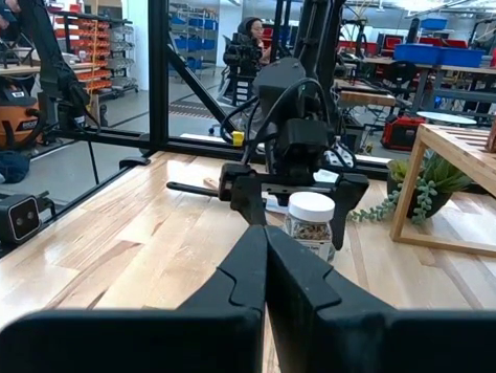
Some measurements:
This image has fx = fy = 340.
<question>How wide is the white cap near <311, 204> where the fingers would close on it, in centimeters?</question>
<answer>4.5 cm</answer>
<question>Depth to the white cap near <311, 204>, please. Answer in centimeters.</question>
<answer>32.7 cm</answer>
